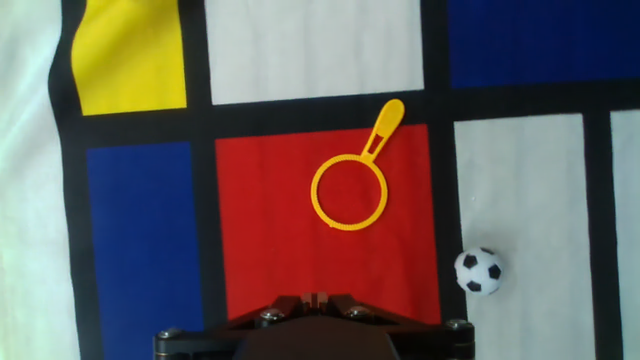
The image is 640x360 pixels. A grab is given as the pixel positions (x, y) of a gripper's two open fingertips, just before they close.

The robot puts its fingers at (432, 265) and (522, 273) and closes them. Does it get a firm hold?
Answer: Yes

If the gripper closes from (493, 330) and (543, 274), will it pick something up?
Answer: No

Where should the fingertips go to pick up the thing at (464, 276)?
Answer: [[452, 297], [500, 240]]

